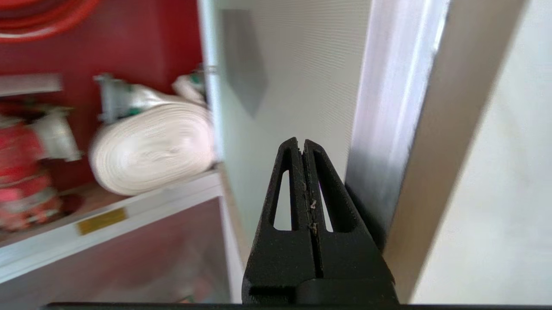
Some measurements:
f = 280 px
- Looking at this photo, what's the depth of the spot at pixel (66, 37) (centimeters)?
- around 56.8 cm
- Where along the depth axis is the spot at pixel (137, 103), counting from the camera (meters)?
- around 0.610 m
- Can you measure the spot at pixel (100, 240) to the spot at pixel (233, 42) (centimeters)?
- around 51.4 cm
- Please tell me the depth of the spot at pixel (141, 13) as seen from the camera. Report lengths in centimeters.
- around 63.0 cm
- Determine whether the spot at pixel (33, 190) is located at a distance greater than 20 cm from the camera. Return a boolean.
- true
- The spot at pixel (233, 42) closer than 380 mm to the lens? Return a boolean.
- false
